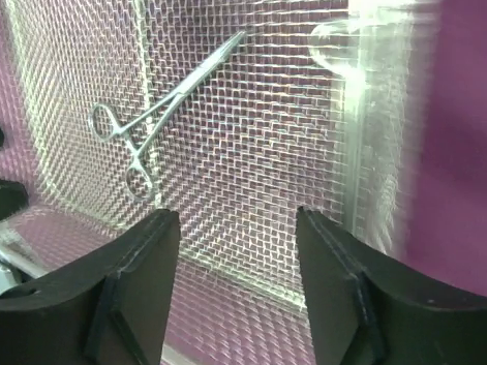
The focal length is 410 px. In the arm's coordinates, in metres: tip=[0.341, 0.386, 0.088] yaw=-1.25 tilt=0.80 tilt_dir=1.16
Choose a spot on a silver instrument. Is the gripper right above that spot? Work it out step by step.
Silver instrument: pixel (113, 129)
Going straight down, the gripper lands at: (323, 156)
Offset right in the image ≈ -0.168 m
Offset up in the image ≈ -0.016 m, after correcting for the viewing angle (in raw pixels, the point is above the landing spot)
Image right, in the arm's axes = (cos(yaw), sin(yaw)) = (cos(-1.25), sin(-1.25)) = (0.315, -0.949)
Image up, in the arm's axes = (-sin(yaw), cos(yaw)) = (0.949, 0.315)
Move = offset right × image right + offset up × image up = -0.168 × (0.315, -0.949) + (-0.016) × (0.949, 0.315) = (-0.068, 0.154) m
New position = tip + move = (0.341, 0.386) + (-0.068, 0.154) = (0.273, 0.540) m
Length of the move = √((-0.068)² + 0.154²) = 0.168 m
Lined up (within 0.02 m)? 0.168 ≥ 0.02, so no
